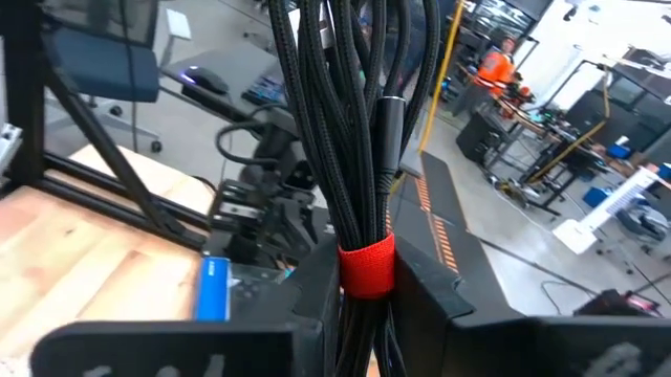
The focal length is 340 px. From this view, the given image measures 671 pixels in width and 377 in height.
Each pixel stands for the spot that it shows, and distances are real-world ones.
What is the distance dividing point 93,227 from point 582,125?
15.383 feet

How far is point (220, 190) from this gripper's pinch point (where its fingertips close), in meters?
0.269

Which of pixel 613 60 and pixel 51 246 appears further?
pixel 613 60

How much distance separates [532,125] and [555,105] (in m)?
0.723

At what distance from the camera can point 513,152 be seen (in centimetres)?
468.0

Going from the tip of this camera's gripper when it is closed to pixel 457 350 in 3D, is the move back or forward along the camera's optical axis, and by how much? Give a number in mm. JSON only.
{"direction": "back", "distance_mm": 50}

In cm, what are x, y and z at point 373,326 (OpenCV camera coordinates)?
(1.2, 3.9, 9.7)

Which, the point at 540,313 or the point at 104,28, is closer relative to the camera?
the point at 104,28

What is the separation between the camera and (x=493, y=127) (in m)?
4.537

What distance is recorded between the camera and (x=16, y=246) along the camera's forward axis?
18.54 inches

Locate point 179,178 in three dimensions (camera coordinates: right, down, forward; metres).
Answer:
(-0.322, -0.026, 0.712)

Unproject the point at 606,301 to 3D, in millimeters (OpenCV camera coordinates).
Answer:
(2062, 833, 2530)

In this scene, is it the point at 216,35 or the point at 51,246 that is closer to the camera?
the point at 51,246

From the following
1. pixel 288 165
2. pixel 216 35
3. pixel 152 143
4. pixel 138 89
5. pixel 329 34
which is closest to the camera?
pixel 329 34

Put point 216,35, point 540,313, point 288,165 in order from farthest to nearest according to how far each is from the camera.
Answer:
point 216,35 > point 540,313 > point 288,165

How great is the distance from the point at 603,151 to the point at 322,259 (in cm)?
486.9

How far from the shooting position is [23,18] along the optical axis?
40.6cm

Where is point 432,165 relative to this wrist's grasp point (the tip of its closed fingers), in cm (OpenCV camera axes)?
(113.9, -30.4, 381.0)

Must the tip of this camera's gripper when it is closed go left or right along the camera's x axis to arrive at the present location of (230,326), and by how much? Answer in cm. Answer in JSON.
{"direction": "left", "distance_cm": 2.1}

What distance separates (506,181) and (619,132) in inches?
48.75

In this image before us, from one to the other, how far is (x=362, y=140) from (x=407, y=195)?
119.85 inches

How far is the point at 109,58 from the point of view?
5.131ft

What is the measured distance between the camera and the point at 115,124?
2008 millimetres

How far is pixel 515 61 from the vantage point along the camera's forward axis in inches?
194.43

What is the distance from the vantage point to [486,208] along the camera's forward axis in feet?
12.138

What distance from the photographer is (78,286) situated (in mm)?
466

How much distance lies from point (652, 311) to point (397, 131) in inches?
139.57
